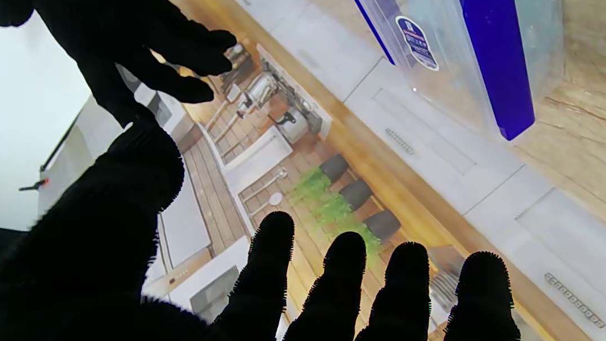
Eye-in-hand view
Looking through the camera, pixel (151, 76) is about 10 in away.
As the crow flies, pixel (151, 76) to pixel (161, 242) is 23 in.
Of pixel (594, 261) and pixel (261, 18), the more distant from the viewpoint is pixel (261, 18).
